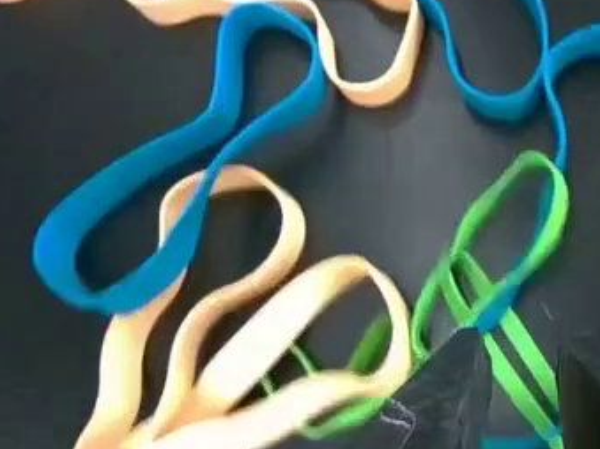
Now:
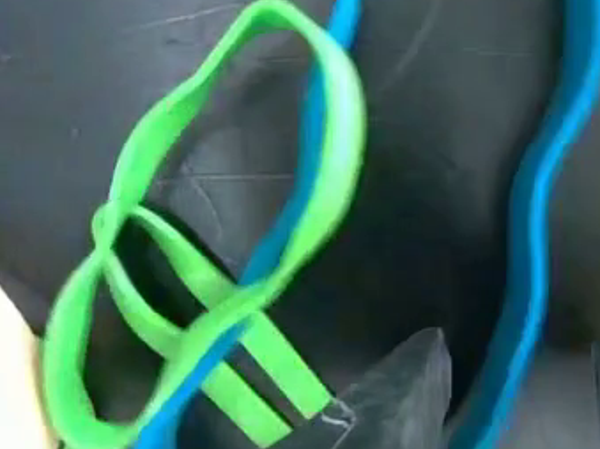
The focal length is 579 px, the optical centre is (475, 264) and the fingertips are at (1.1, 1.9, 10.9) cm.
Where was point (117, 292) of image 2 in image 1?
[452, 290]
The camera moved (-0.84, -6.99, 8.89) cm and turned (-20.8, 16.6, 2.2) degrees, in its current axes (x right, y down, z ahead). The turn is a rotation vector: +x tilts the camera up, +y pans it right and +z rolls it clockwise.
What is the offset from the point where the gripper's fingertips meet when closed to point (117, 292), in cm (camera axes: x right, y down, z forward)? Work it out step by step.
Match in image 1: (452, 290)
Lens distortion: small
Without the rotation = (452, 290) rotated by (20.8, -16.6, -2.2) degrees = (266, 71)
Parallax in y = 71 − 292 = -221 px
Pixels from centre = 71 − 264 = -193 px
Depth = (focal length × move down − pixels from centre × move ahead) / parallax = (579 × (-6.99) − (-193) × 8.89) / (-221) = (-4047.21 − (-1715.77)) / (-221) = -2331.44 / (-221) = 10.5 cm
Right of the camera = (x − centre x) × depth / focal length = (117 − 475) × 10.5 / 579 = -6.5 cm
Down from the camera = (y − centre y) × depth / focal length = (292 − 264) × 10.5 / 579 = 0.5 cm
From the fingertips = (right, down, depth) − fingertips = (-6.5, 0.5, 10.5) − (1.1, 1.9, 10.9) = (-7.6, -1.4, -0.4) cm
Between the fingers? no
